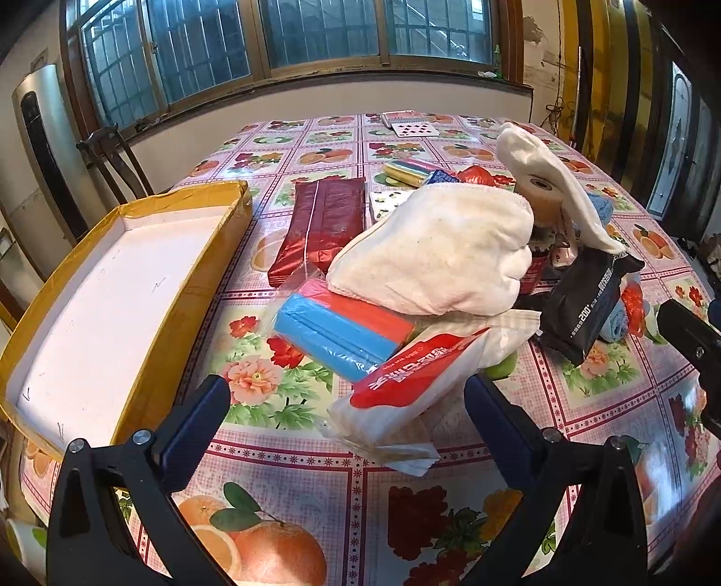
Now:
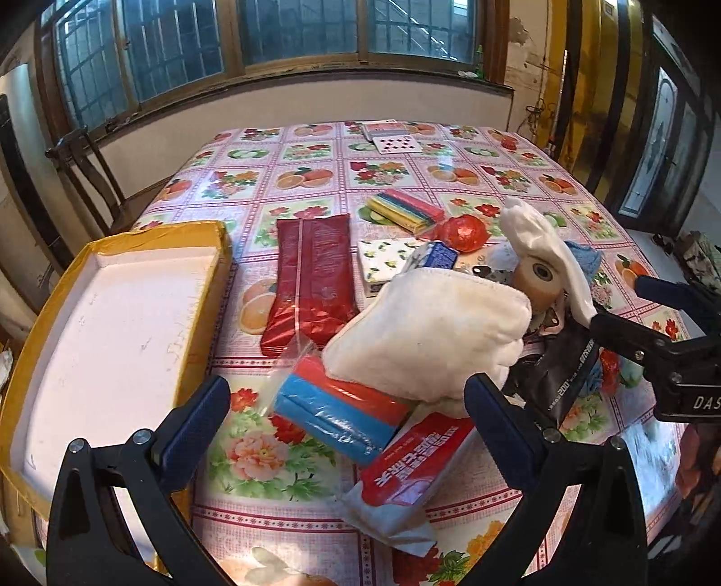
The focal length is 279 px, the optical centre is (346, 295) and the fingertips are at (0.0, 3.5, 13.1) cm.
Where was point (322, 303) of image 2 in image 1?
[331, 235]
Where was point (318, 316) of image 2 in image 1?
[326, 246]
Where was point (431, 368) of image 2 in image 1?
[432, 268]
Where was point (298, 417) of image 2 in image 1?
[296, 333]
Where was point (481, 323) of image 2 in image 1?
[480, 221]
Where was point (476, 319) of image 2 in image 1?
[475, 218]
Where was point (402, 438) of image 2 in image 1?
[405, 352]
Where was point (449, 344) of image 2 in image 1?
[449, 240]
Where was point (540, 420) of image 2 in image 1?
[562, 350]
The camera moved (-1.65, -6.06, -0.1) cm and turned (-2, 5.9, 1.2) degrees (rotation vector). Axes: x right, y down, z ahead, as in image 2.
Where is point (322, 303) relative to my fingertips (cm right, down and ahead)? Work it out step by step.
Match in image 1: (331, 235)
Lens distortion: small
With the camera's turn undone = (331, 235) rotated by (2, -5.9, -1.2) degrees = (300, 225)
Parallax in y = 225 - 303 = -78 px
Pixels from centre = 225 - 295 = -70 px
Depth = (focal length * move down - pixels from centre * move ahead) / parallax = (279 * (-6.06) - (-70) * (-0.1)) / (-78) = (-1690.74 - 7) / (-78) = -1697.74 / (-78) = 21.8 cm
Right of the camera = (x - centre x) * depth / focal length = (322 - 346) * 21.8 / 279 = -1.9 cm
Down from the camera = (y - centre y) * depth / focal length = (303 - 295) * 21.8 / 279 = 0.6 cm
Offset = (right, down, depth) - fingertips = (-1.9, 0.6, 21.8) - (0.0, 3.5, 13.1) = (-1.9, -2.9, 8.7) cm
If I closed now, would that point be between the fingertips? no
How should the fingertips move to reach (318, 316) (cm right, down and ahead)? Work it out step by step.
Match in image 1: (326, 246)
Lens distortion: small
With the camera's turn undone = (326, 246) rotated by (2, -5.9, -1.2) degrees = (295, 236)
Parallax in y = 236 - 316 = -80 px
Pixels from centre = 236 - 295 = -59 px
Depth = (focal length * move down - pixels from centre * move ahead) / parallax = (279 * (-6.06) - (-59) * (-0.1)) / (-80) = (-1690.74 - 5.9) / (-80) = -1696.64 / (-80) = 21.2 cm
Right of the camera = (x - centre x) * depth / focal length = (318 - 346) * 21.2 / 279 = -2.1 cm
Down from the camera = (y - centre y) * depth / focal length = (316 - 295) * 21.2 / 279 = 1.6 cm
Offset = (right, down, depth) - fingertips = (-2.1, 1.6, 21.2) - (0.0, 3.5, 13.1) = (-2.1, -1.9, 8.1) cm
If I closed now, would that point be between the fingertips? no
